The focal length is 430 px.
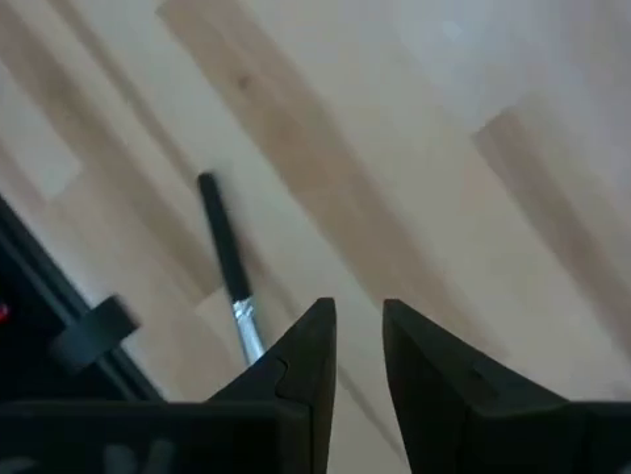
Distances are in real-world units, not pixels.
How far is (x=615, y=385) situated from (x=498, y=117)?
155mm

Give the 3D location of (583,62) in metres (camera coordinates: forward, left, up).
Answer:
(0.202, -0.128, 0.084)

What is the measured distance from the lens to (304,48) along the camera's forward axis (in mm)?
218

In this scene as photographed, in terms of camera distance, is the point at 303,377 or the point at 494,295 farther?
the point at 494,295

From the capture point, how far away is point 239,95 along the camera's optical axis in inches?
8.90

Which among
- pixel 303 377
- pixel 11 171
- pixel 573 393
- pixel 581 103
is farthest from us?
pixel 11 171

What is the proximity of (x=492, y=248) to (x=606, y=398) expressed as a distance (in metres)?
0.103

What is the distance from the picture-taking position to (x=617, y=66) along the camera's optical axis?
0.200 metres

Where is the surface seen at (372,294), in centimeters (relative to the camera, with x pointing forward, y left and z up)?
(23.4, -3.1, -3.1)

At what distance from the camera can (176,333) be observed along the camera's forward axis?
0.254 meters

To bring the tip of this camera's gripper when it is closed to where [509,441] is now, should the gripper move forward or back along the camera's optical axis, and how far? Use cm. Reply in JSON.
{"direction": "back", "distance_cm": 6.1}

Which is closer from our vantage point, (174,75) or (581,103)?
(581,103)

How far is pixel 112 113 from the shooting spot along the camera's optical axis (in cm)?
23.7

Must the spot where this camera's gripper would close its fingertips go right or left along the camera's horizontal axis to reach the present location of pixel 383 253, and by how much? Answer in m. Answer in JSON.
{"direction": "right", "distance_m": 0.025}

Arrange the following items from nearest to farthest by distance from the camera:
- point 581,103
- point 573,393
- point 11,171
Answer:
point 581,103 → point 573,393 → point 11,171

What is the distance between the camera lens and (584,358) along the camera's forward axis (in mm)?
224

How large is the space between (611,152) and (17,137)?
1.054ft

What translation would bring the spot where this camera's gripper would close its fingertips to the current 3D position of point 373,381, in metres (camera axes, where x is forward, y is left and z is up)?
(0.133, -0.022, -0.063)

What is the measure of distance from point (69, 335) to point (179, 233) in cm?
9.3

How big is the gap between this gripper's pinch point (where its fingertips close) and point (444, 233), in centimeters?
13.0

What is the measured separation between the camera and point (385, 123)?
21.9cm

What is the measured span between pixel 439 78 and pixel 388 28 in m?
0.036

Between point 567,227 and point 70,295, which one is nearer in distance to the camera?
point 567,227

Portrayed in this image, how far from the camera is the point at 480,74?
209 millimetres

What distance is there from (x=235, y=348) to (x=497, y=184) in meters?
0.170

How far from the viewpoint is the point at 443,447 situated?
6.7cm

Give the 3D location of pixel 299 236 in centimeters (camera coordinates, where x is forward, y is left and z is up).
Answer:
(23.4, 0.9, 0.0)
